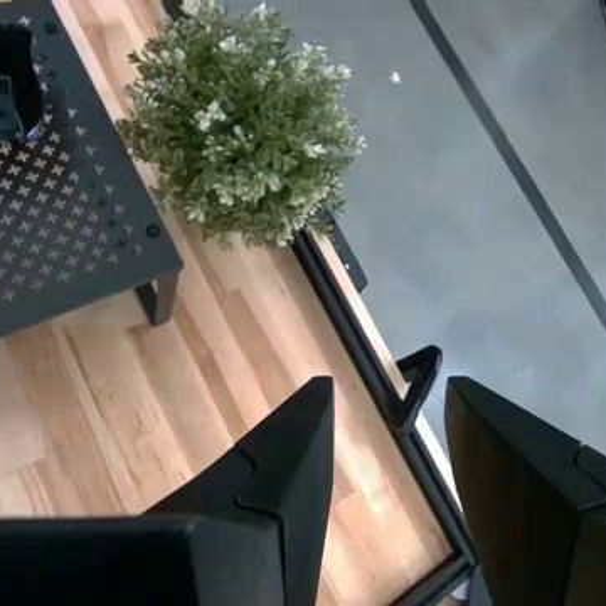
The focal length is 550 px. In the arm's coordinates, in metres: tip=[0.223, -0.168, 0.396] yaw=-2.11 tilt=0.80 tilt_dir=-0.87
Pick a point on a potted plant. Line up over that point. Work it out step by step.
Potted plant: at (239, 123)
Where the gripper would land: (206, 494)
Error right in the image ≈ -0.016 m (measured parallel to the ground, though from here the point appears right of the landing spot)
Error up in the image ≈ 0.248 m
Image right, in the arm's axes = (cos(yaw), sin(yaw)) = (cos(-2.11), sin(-2.11)) = (-0.513, -0.858)
Image up, in the arm's axes = (-sin(yaw), cos(yaw)) = (0.858, -0.513)
Move = error right × image right + error up × image up = -0.016 × (-0.513, -0.858) + 0.248 × (0.858, -0.513) = (0.221, -0.113) m
Goal = tip + move = (0.223, -0.168) + (0.221, -0.113) = (0.444, -0.281) m
Distance to move = √(0.221² + (-0.113)²) = 0.248 m
Lined up already (within 0.02 m)? 0.248 ≥ 0.02, so no
